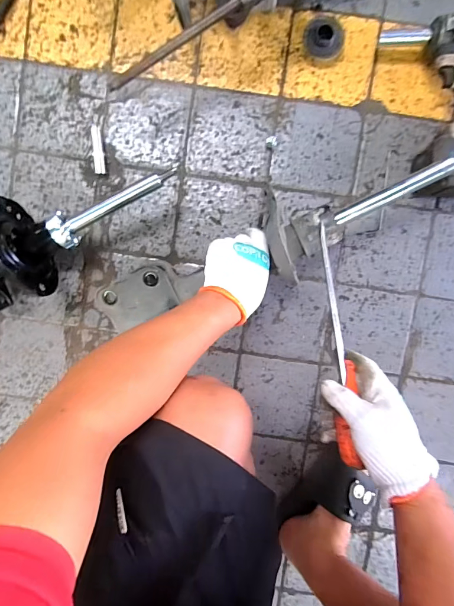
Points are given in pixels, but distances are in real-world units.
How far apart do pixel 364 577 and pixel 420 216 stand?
58.7 centimetres

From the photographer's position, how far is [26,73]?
0.609 metres

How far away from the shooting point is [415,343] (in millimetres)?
636

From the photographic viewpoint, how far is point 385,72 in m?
0.610

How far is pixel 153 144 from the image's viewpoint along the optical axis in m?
0.614

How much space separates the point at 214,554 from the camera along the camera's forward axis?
0.330 m

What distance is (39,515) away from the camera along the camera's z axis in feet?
0.760

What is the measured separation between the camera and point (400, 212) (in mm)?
619

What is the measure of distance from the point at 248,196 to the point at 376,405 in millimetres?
419

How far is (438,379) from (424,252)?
0.781 feet

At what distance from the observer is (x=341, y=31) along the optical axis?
0.589 meters

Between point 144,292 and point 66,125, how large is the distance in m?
0.342

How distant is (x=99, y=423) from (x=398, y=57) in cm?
75.3

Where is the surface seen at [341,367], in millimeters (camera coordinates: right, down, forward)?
(139, 78, 414)

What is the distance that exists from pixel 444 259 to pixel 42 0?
858 mm

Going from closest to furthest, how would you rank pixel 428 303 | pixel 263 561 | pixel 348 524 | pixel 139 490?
pixel 139 490, pixel 263 561, pixel 348 524, pixel 428 303

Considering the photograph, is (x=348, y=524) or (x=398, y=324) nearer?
(x=348, y=524)

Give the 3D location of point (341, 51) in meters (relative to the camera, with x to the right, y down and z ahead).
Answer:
(0.202, -0.443, 0.602)

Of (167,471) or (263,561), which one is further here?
(263,561)

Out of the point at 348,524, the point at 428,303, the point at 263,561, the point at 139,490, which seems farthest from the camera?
the point at 428,303

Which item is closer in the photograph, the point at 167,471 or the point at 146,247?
the point at 167,471

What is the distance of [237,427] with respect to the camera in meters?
0.368

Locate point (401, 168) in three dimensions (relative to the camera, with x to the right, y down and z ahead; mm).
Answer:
(315, -243, 616)
